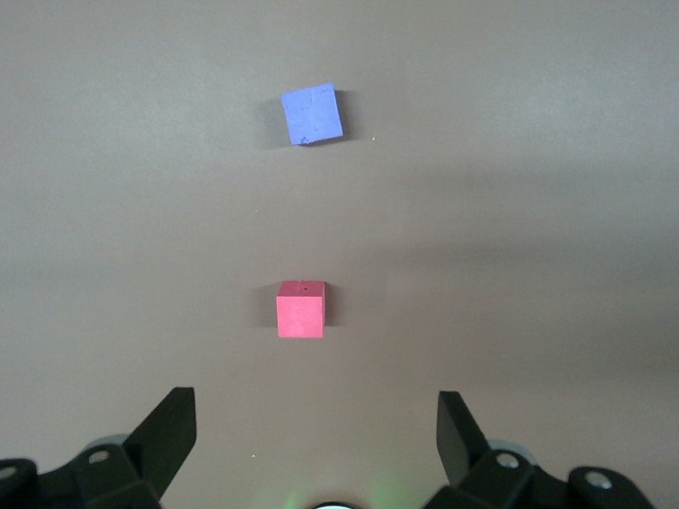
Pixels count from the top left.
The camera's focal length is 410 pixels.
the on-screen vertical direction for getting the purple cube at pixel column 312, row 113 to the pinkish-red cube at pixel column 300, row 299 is down
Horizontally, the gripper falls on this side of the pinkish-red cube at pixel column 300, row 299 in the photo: right
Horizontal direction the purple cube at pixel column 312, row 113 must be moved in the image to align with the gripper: right.
